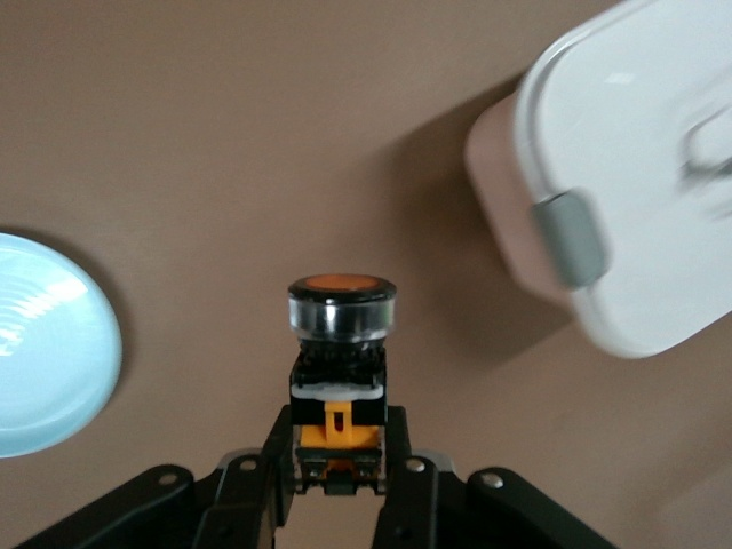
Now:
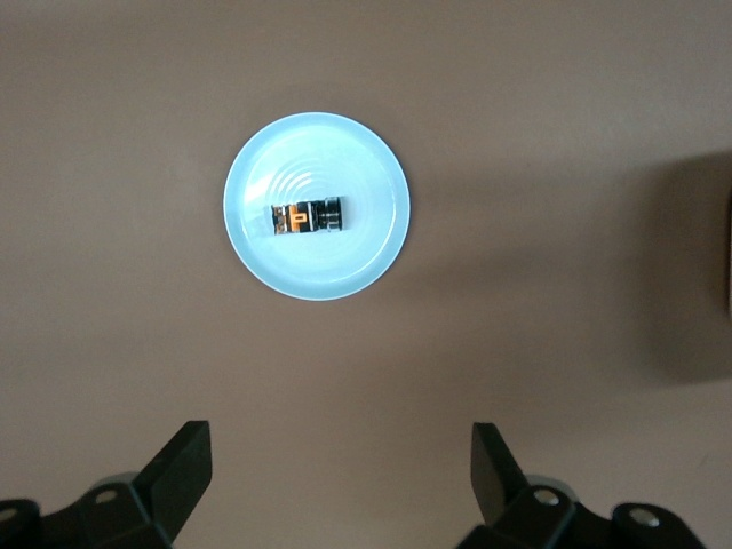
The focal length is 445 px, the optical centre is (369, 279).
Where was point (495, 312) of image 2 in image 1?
[273, 372]
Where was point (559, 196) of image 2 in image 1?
[285, 223]
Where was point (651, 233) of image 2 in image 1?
[403, 226]
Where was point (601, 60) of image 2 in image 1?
[264, 63]
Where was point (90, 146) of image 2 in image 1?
out of view
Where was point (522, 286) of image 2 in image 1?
[289, 333]
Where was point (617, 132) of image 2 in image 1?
[317, 134]
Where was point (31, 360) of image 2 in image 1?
out of view
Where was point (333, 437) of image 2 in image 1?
out of view
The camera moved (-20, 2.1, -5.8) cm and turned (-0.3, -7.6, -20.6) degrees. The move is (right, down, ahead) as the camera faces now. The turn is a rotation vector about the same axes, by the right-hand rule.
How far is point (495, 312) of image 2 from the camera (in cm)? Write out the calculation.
In image 1: (273, 372)
Lens distortion: small
With the camera's turn undone = (273, 372) rotated by (0.3, 7.6, 20.6) degrees = (307, 339)
Shift in x = 307 − 495 = -188 px
Pixels from centre = 307 − 369 = -62 px
Depth = (focal length × move right − pixels from centre × move ahead) ÷ shift = (445 × (-20) − (-62) × (-5.8)) ÷ (-188) = (-8900 − 359.6) ÷ (-188) = -9259.6 ÷ (-188) = 49.3 cm
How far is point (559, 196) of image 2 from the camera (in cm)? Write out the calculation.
In image 1: (285, 223)
Lens distortion: small
With the camera's turn undone = (285, 223) rotated by (0.3, 7.6, 20.6) degrees = (369, 206)
Shift in x = 369 − 559 = -190 px
Pixels from centre = 369 − 369 = 0 px
Depth = (focal length × move right − pixels from centre × move ahead) ÷ shift = (445 × (-20) − 0 × (-5.8)) ÷ (-190) = (-8900 − 0) ÷ (-190) = -8900 ÷ (-190) = 46.8 cm
